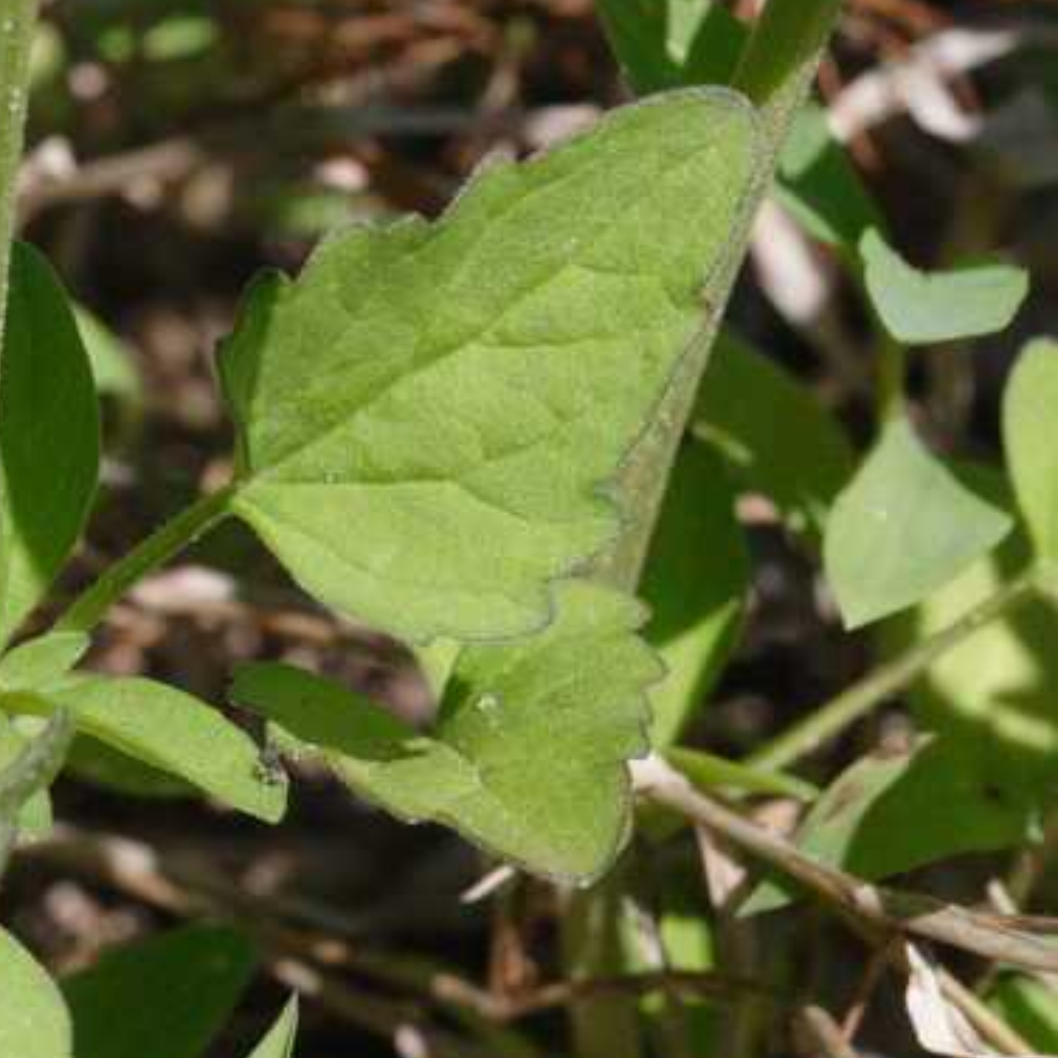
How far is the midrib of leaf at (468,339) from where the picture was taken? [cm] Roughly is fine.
about 31 centimetres
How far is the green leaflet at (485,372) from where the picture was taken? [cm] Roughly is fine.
about 31 centimetres
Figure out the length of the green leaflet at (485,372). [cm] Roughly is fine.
about 5 centimetres
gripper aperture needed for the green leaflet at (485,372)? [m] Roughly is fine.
about 0.03 metres
